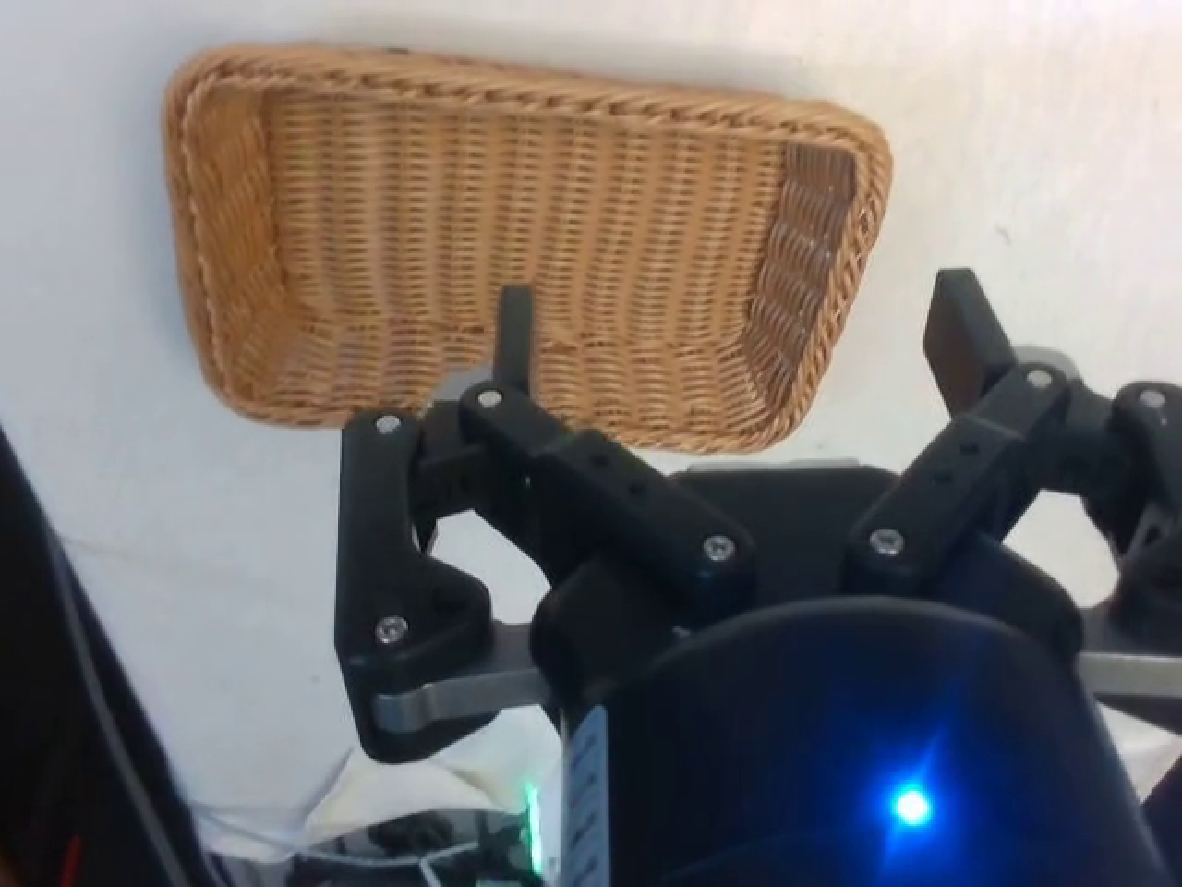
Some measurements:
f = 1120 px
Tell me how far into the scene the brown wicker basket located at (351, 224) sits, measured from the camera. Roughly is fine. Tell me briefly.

Approximately 53 centimeters.

